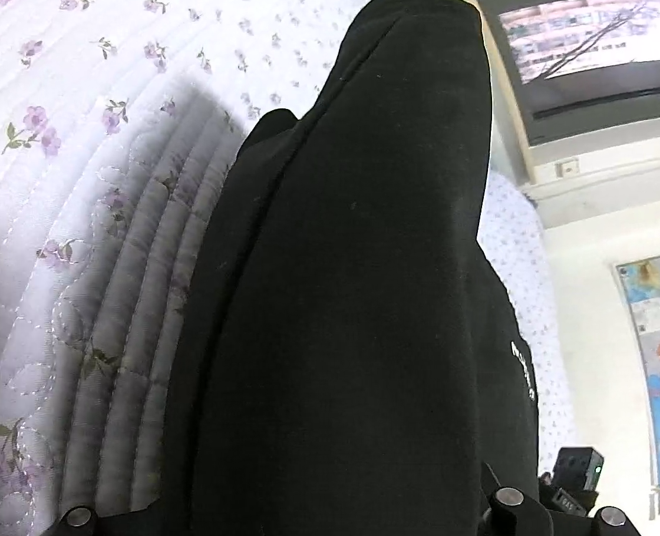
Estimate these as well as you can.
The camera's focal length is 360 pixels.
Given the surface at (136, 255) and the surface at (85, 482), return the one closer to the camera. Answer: The surface at (85, 482)
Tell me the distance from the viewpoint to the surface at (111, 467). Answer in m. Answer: 0.082 metres
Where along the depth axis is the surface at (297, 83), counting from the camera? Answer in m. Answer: 0.238 metres
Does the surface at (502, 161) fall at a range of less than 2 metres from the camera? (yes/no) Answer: Yes
